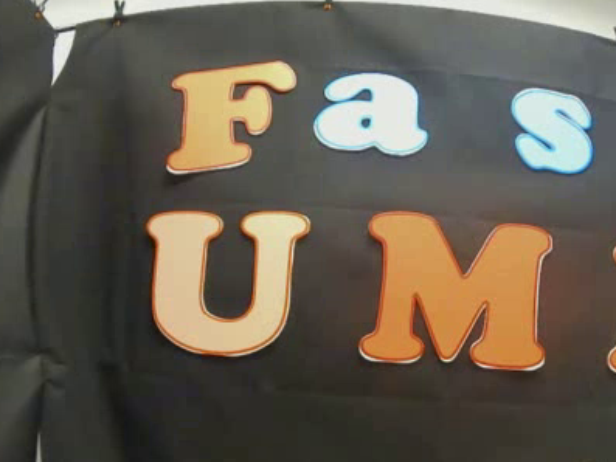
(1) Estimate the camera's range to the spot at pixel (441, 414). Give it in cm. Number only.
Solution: 86.1
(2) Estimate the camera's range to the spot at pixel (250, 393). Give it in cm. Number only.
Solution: 90.4
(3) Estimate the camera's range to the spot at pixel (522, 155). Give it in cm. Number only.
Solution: 97.7
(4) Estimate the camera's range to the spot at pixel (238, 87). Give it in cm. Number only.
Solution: 108.5
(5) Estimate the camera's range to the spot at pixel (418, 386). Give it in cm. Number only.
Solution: 87.9
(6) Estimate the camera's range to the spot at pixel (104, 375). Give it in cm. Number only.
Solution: 94.1
